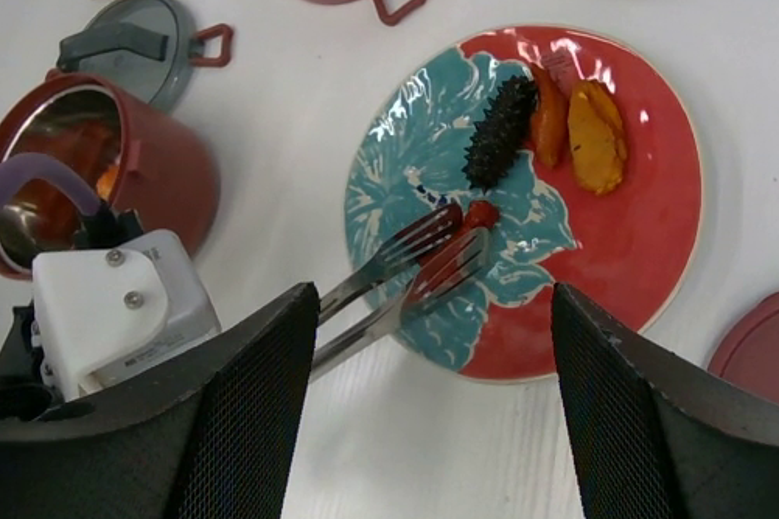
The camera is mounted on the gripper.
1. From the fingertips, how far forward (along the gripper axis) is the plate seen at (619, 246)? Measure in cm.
11.7
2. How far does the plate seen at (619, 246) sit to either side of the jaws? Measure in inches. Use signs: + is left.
-3.9
